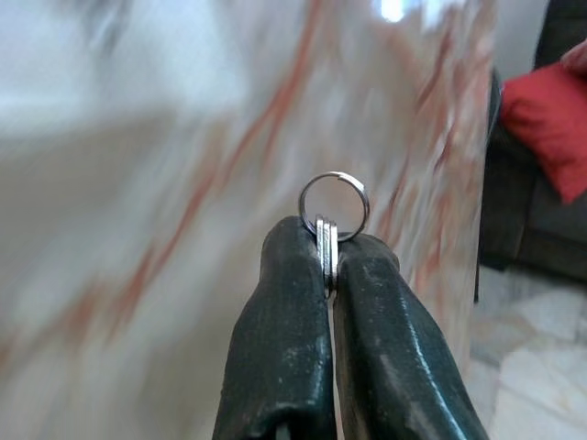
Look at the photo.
distance from camera to point (146,76): 11.6 cm
distance from camera to point (317,33): 18.6 cm
distance from camera to point (133,104): 11.4 cm
distance from camera to point (563,336): 92.5 cm
distance from camera to point (115,176): 11.4 cm
distance from camera to point (448,27): 33.3 cm
